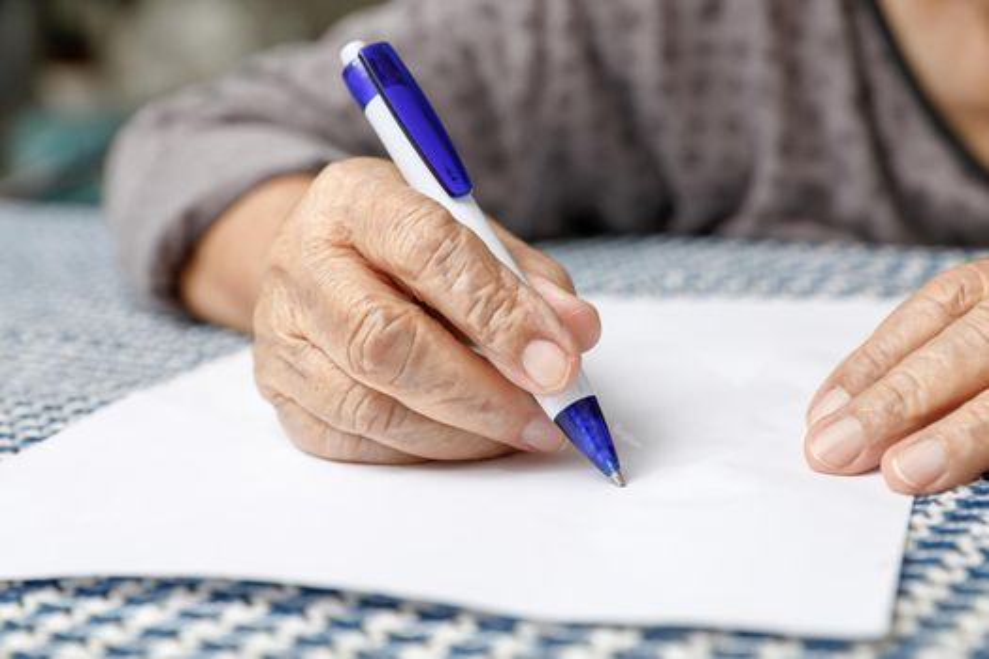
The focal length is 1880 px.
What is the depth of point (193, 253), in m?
0.698
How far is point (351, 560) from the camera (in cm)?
41.1
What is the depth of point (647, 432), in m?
0.487
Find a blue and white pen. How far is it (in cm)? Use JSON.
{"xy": [454, 192], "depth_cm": 48.6}
